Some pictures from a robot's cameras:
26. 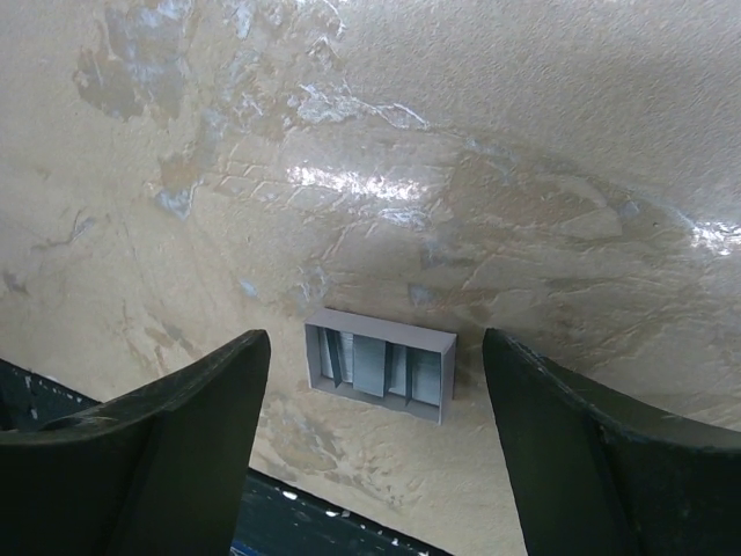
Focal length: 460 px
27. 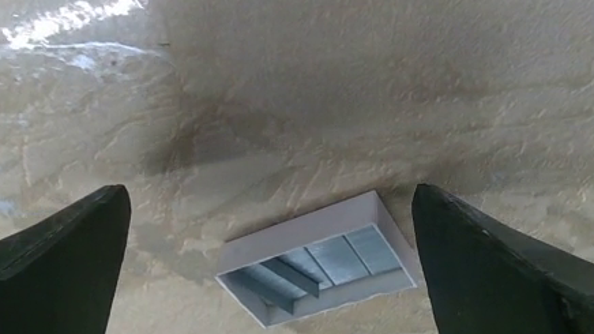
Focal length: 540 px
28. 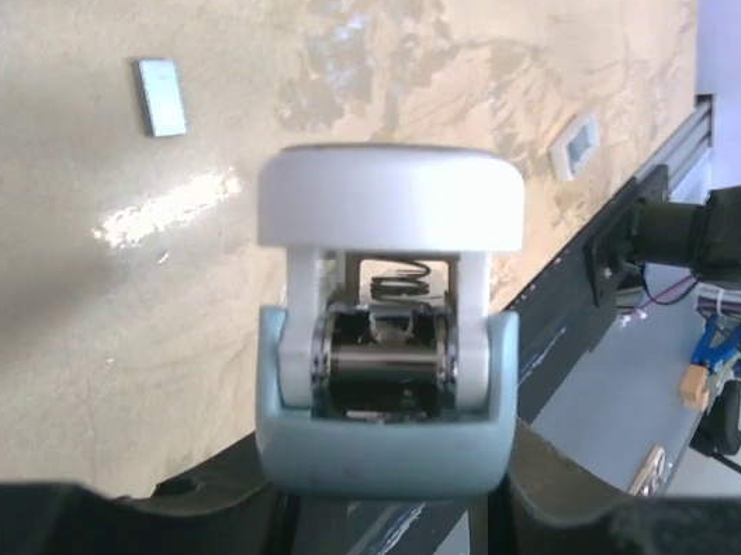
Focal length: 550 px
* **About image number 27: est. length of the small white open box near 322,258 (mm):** 55
